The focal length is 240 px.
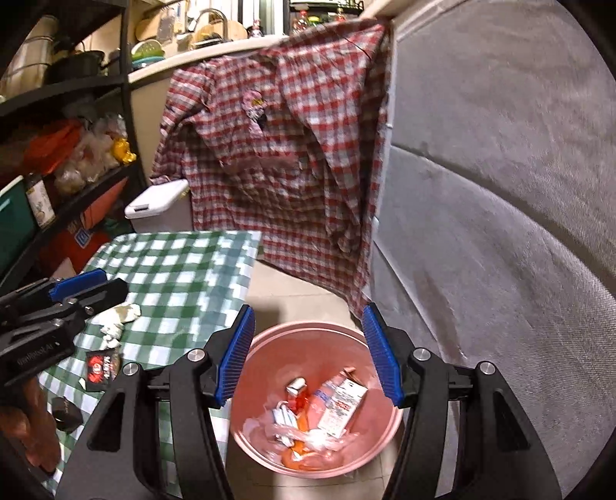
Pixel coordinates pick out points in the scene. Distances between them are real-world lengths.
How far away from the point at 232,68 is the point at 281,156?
13.89 inches

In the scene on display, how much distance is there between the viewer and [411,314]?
31.6cm

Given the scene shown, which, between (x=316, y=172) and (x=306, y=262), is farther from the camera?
(x=306, y=262)

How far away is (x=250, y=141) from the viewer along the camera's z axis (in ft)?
2.193

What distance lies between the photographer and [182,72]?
559mm

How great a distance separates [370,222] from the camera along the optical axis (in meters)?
0.514

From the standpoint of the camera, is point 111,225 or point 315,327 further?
point 111,225

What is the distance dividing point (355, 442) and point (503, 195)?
44.2cm

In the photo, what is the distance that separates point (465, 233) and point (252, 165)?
0.646m

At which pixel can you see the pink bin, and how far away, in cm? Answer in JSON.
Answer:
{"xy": [385, 435], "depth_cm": 22.3}

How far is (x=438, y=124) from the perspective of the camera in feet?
0.710

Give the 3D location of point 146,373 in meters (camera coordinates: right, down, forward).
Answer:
(-0.059, 0.044, 0.063)

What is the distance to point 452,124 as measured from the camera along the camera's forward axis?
19.0 cm

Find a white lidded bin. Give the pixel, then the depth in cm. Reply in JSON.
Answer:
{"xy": [160, 202], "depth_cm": 63.2}

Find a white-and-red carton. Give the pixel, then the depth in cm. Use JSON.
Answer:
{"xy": [343, 404], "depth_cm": 36.8}

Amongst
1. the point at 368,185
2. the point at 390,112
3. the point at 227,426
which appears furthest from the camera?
the point at 368,185

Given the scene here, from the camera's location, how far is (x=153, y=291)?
1.241ft

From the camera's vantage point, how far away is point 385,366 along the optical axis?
78 mm

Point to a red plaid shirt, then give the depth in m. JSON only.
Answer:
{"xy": [285, 154], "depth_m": 0.608}

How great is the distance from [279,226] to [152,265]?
0.460 meters

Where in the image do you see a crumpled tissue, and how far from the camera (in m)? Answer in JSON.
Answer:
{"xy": [116, 317], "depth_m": 0.308}

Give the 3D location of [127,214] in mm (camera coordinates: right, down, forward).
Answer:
(-605, -129, 616)
